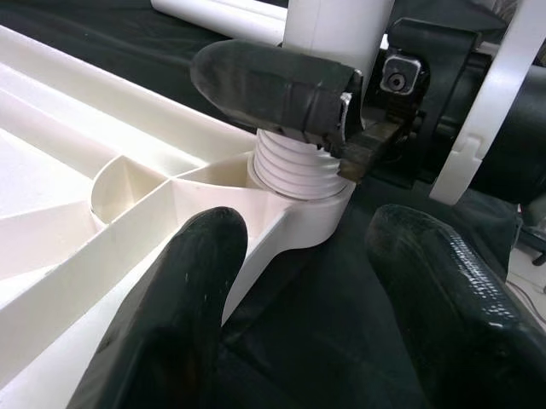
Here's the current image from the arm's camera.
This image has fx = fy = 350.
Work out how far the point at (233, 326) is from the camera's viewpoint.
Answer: Somewhere near 15.3 cm.
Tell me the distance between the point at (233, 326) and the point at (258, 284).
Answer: I'd say 2.4 cm.
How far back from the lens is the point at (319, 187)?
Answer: The point at (319, 187) sits about 15.2 cm away.
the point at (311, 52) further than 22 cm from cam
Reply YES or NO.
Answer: NO
